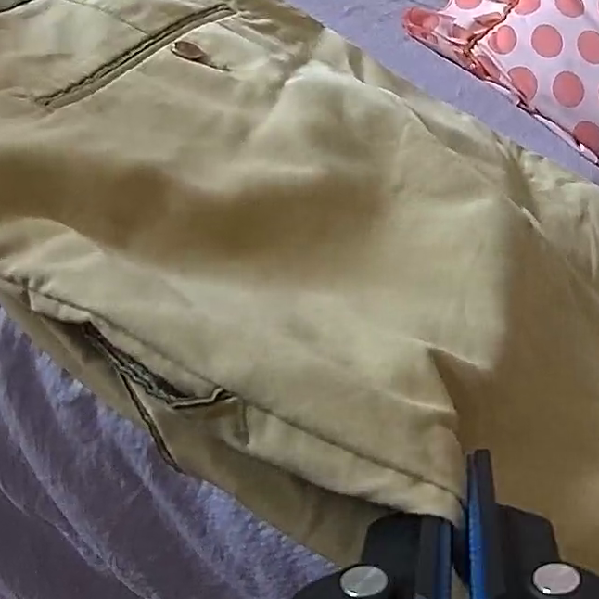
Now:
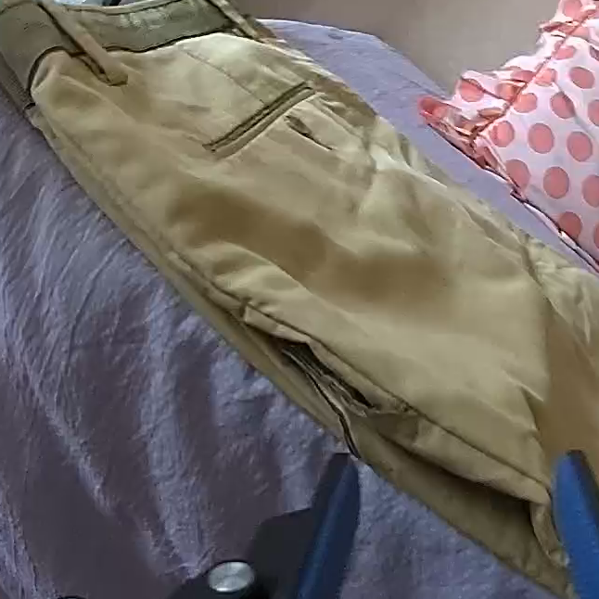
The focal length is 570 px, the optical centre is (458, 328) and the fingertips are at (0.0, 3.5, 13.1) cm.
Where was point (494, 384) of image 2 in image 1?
[385, 349]
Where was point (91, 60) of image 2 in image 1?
out of view
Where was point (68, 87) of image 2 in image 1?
out of view
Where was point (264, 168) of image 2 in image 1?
[117, 109]
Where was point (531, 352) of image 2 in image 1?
[483, 296]
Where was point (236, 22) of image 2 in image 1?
out of view
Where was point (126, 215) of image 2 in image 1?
out of view
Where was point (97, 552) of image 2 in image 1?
[32, 551]
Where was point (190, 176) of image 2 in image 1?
out of view
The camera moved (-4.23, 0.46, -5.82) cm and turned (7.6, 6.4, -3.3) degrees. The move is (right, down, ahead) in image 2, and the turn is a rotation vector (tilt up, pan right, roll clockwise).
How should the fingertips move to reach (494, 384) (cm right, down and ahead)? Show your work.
Match in image 1: (385, 349)
Lens distortion: small
Without the rotation = (385, 349) rotated by (-7.6, -6.4, 3.3) degrees = (314, 421)
Disparity in x = 314 − 494 = -180 px
Pixels from centre = 314 − 458 = -144 px
Depth = (focal length × move right − pixels from centre × move ahead) ÷ disparity = (570 × (-4.23) − (-144) × (-5.82)) ÷ (-180) = (-2411.1 − 838.08) ÷ (-180) = -3249.18 ÷ (-180) = 18.1 cm
Right of the camera = (x − centre x) × depth ÷ focal length = (494 − 458) × 18.1 ÷ 570 = 1.1 cm
Down from the camera = (y − centre y) × depth ÷ focal length = (384 − 328) × 18.1 ÷ 570 = 1.8 cm
From the fingertips = (right, down, depth) − fingertips = (1.1, 1.8, 18.1) − (0.0, 3.5, 13.1) = (1.1, -1.7, 5.0) cm
Would the fingertips close on that exact spot? no
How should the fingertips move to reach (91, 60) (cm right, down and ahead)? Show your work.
Match in image 1: out of view, so can't triangulate
Depth by eye ≈ 14.3 cm
Right of the camera ≈ -12.1 cm
Down from the camera ≈ -8.8 cm
From the fingertips = (right, down, depth) − fingertips = (-12.1, -8.8, 14.3) − (0.0, 3.5, 13.1) = (-12.1, -12.3, 1.2) cm
Would the fingertips close on that exact spot? no
